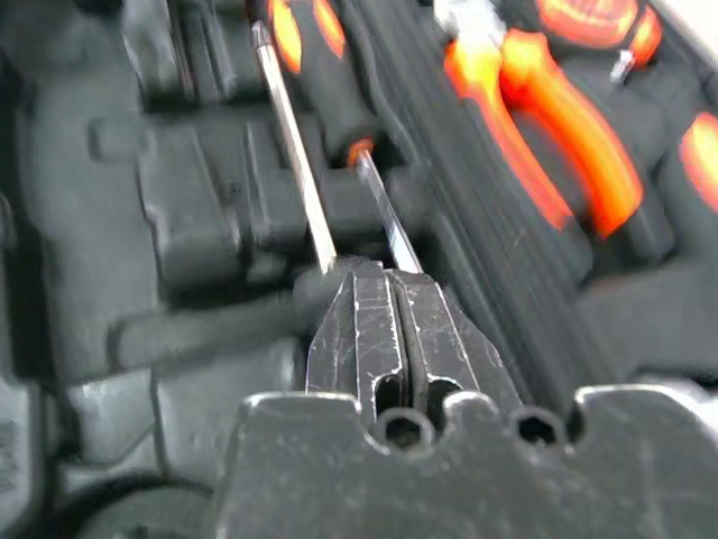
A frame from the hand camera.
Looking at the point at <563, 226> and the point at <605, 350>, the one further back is the point at <563, 226>.
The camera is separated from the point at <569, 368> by 0.101 meters.
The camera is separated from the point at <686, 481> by 0.043 meters.
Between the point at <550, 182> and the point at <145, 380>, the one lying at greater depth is the point at <550, 182>.
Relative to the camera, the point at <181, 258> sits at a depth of 0.114 meters.
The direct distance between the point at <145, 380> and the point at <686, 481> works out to 0.098 meters.
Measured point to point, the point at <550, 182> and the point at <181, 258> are 0.113 meters apart.
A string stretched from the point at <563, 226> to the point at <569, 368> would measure 0.045 meters.
